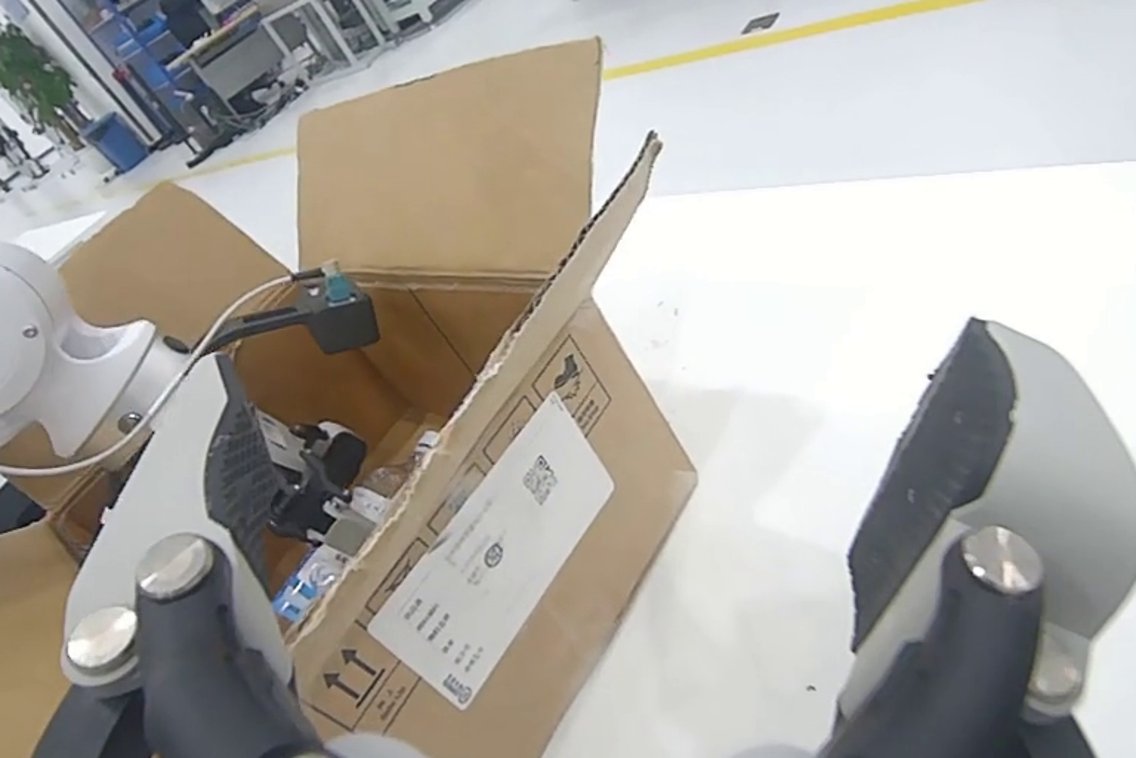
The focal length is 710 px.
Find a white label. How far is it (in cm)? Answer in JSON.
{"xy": [453, 616], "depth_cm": 30.3}
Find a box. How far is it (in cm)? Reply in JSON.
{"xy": [445, 193], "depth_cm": 43.0}
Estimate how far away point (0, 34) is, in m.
4.908
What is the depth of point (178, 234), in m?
0.481
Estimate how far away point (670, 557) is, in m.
0.404
